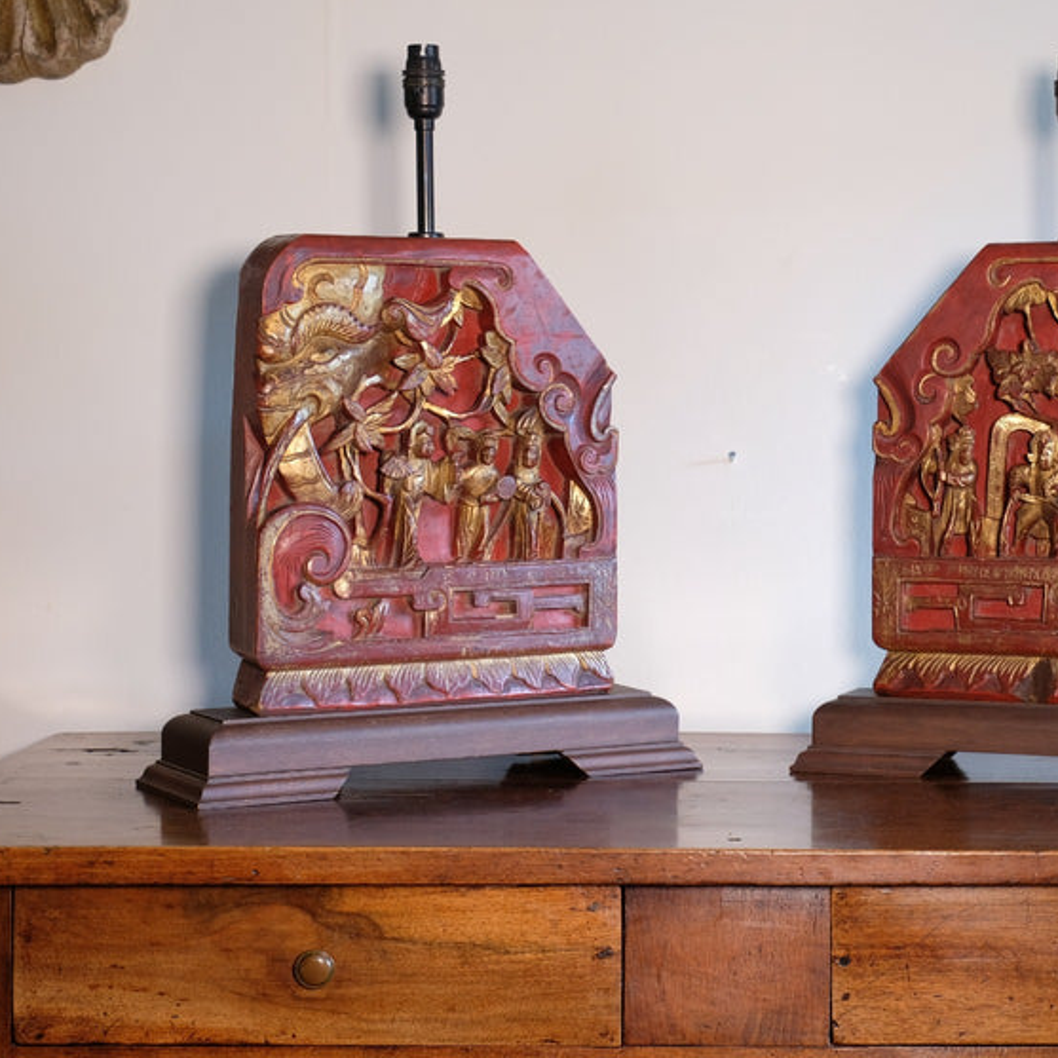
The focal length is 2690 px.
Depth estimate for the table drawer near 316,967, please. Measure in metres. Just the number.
1.87
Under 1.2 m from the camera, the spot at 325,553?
nope
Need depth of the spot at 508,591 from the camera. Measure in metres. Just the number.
2.11
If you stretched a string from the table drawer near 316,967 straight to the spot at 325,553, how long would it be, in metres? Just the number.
0.34
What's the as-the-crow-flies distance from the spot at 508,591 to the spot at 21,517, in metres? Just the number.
0.46
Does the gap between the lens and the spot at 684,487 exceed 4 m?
nope
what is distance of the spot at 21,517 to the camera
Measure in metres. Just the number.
2.28
